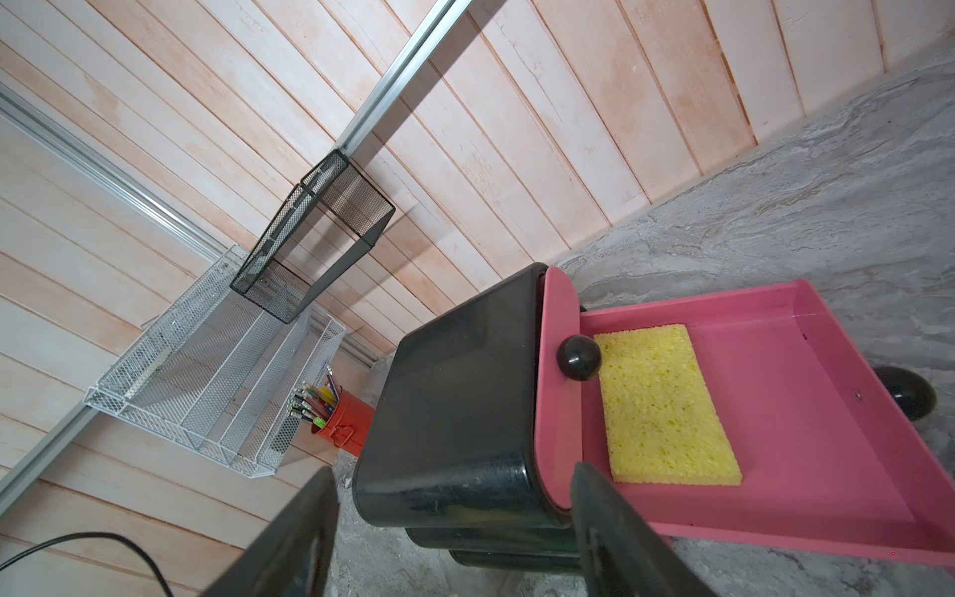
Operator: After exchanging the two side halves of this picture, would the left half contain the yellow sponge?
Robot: yes
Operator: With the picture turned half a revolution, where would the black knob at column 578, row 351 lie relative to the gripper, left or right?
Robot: left
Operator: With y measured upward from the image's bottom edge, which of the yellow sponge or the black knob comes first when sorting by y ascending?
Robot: the yellow sponge
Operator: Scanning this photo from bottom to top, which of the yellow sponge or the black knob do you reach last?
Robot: the black knob
